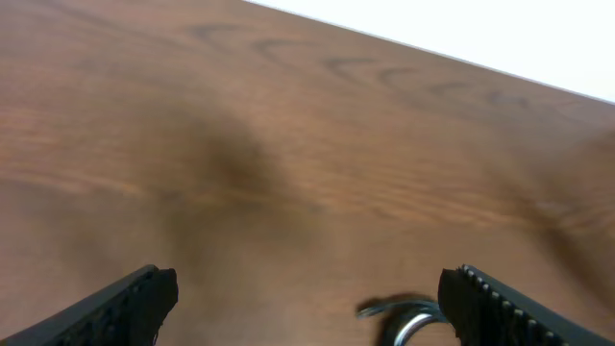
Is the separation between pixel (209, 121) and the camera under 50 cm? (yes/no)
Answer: Yes
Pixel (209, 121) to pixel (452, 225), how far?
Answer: 34.3 cm
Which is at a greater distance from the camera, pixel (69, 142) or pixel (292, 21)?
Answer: Pixel (292, 21)
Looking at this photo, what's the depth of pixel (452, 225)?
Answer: 42.2 cm
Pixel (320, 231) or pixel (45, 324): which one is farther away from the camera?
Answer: Pixel (320, 231)
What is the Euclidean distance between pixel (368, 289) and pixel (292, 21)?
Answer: 41.8 cm
